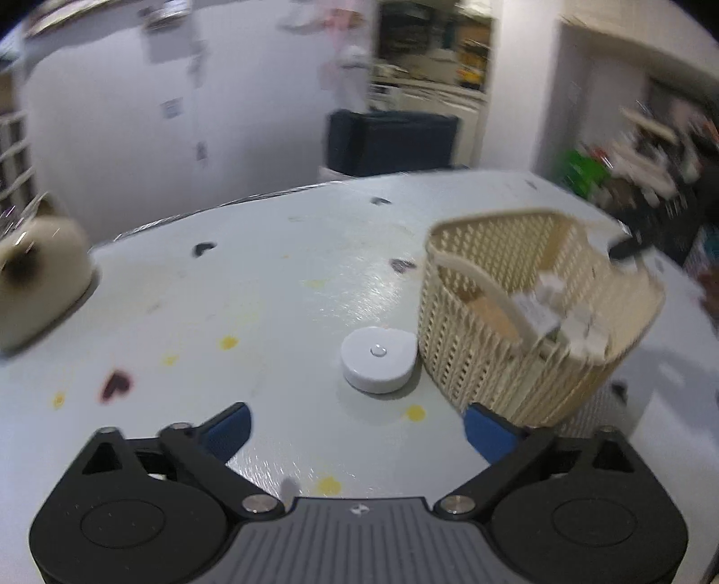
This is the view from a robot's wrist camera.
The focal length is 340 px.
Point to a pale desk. <269, 291>
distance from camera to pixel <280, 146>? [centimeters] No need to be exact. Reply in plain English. Roughly 95 centimetres from the viewpoint.
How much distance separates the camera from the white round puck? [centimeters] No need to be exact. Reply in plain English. About 22 centimetres.
